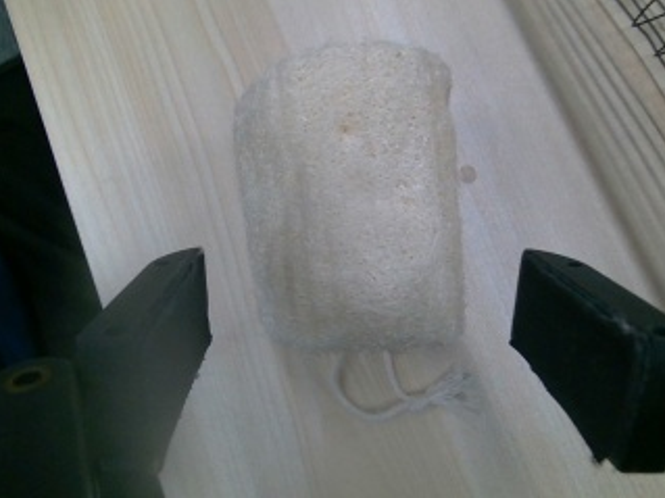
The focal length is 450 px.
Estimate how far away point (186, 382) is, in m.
0.086
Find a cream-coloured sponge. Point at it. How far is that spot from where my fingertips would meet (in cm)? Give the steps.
Where the fingertips would meet: at (356, 274), depth ≈ 11.2 cm
Cream-coloured sponge: at (347, 142), depth ≈ 11.1 cm
Ahead = object depth − fingertip depth = 11.1 − 11.2 = -0.1 cm
Right of the fingertips ≈ -0.2 cm
Down from the fingertips ≈ -3.2 cm
Straight-line distance = √(ahead² + right² + down²) = √((-0.1)² + (-0.2)² + (-3.2)²) = 3.2 cm
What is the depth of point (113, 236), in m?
0.185
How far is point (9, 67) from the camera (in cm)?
37.3
